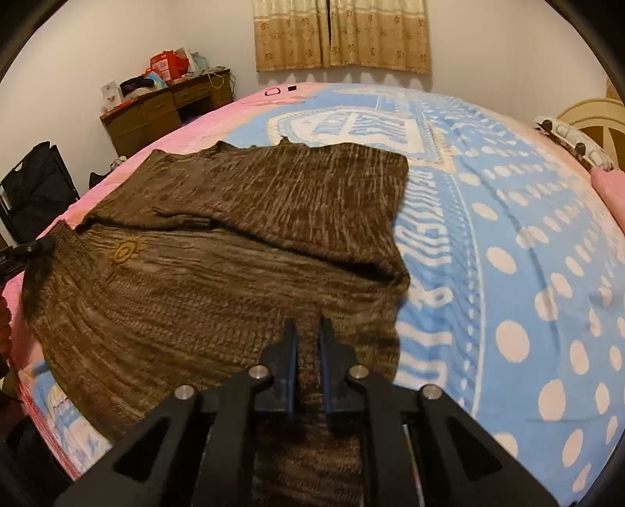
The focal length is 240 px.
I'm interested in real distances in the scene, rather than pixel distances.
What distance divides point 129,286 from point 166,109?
1.785 m

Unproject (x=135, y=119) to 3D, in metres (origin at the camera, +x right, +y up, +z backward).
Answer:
(-1.174, 1.024, -1.116)

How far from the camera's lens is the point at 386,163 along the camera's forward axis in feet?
0.733

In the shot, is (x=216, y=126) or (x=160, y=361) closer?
(x=160, y=361)

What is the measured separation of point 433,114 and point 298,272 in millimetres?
607

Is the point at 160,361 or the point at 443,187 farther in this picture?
the point at 443,187

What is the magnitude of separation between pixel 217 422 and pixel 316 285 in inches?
4.07

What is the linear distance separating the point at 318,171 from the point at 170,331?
19.0cm

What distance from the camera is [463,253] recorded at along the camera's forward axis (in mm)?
151

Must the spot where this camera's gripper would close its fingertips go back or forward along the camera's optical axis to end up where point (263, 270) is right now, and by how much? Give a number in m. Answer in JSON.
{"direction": "forward", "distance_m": 0.027}

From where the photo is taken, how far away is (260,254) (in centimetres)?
16.6

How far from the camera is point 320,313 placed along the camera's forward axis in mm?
130

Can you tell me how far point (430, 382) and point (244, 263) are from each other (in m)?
0.136

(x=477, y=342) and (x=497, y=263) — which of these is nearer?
(x=477, y=342)

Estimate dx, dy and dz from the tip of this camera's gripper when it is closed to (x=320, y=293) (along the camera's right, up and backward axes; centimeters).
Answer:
(0.8, 2.1, -1.0)

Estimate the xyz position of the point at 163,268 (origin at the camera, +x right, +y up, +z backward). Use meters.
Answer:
(-0.113, -0.001, -0.168)

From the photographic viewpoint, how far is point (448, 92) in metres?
1.331

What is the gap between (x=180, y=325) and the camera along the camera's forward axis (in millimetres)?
135

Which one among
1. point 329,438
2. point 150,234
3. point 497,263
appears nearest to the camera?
point 329,438

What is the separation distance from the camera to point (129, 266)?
175 millimetres

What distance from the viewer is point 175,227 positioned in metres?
0.199

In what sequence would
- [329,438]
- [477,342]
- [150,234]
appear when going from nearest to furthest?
[329,438], [477,342], [150,234]

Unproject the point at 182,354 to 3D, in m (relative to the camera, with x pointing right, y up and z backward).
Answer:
(-0.072, -0.052, -0.122)

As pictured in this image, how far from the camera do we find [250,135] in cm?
37.0

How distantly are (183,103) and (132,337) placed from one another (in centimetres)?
198.8

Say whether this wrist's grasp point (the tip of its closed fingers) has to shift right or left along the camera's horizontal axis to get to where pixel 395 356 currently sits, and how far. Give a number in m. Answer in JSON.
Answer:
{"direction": "right", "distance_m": 0.043}

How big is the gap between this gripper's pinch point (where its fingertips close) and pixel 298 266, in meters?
0.044
